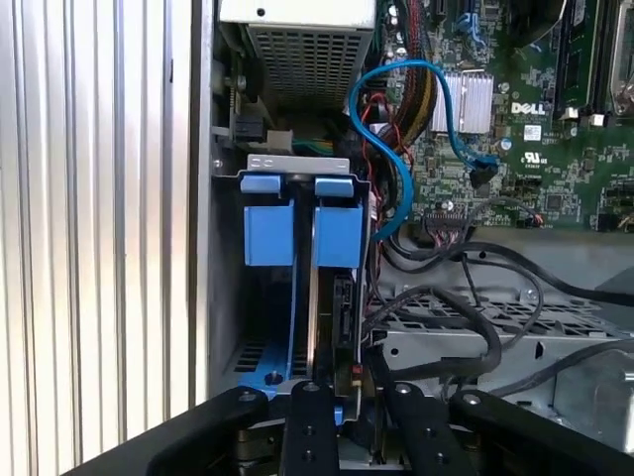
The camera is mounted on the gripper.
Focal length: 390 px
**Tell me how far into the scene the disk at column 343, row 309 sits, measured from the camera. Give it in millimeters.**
181

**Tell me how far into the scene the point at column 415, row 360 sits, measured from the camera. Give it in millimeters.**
239

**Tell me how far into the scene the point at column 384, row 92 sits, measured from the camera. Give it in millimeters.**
275

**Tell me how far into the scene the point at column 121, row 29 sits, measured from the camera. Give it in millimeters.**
307

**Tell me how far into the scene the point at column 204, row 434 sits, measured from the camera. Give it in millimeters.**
85

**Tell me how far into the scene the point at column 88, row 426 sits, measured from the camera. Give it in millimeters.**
330

